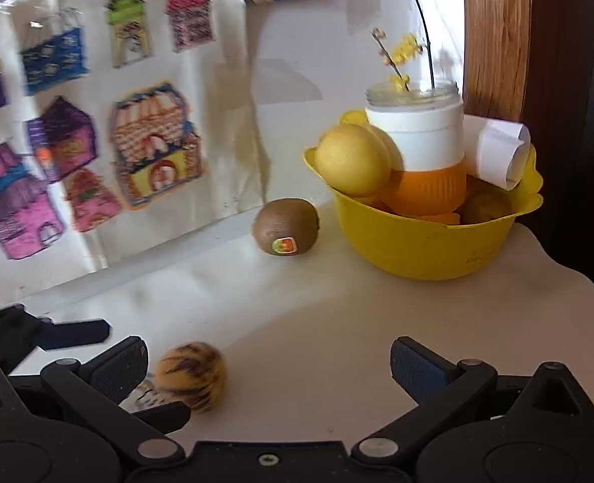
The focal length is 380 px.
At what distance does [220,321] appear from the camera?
0.322 meters

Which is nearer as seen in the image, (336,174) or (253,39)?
(336,174)

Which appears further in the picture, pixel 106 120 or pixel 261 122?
pixel 261 122

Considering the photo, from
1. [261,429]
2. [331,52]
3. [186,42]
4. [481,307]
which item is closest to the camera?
[261,429]

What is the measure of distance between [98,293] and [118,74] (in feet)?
0.733

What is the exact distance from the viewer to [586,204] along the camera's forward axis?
1.517 feet

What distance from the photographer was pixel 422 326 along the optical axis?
0.973ft

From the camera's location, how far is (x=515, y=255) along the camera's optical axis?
0.341m

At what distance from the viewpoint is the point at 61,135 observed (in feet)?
0.845

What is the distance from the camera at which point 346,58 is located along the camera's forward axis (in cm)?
35.4

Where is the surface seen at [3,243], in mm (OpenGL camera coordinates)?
(-274, -1, -275)

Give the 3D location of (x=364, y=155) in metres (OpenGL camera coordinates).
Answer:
(0.049, 0.062, -0.265)

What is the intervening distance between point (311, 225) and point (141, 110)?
18.7 cm

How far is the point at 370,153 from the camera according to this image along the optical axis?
0.265 meters

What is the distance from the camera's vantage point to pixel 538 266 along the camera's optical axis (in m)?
0.327

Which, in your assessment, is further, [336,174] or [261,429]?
[336,174]

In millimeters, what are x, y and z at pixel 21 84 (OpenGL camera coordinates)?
(-212, 126, -218)

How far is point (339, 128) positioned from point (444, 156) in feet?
0.282

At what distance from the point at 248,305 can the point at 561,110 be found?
433 millimetres

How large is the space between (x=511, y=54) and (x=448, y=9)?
0.272 ft

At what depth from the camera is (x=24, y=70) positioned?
0.699 feet

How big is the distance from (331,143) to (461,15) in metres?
0.223

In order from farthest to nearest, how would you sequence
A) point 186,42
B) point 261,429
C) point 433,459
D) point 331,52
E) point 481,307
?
1. point 331,52
2. point 481,307
3. point 186,42
4. point 261,429
5. point 433,459
